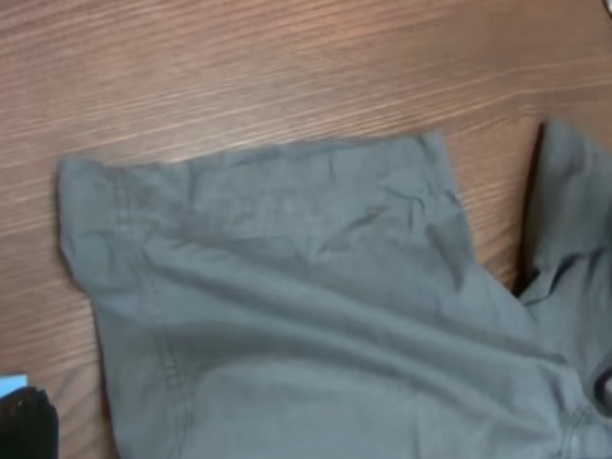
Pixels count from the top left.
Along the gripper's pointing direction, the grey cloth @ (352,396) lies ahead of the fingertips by 240 mm.
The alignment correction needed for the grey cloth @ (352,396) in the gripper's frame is 8 mm right and 221 mm down.
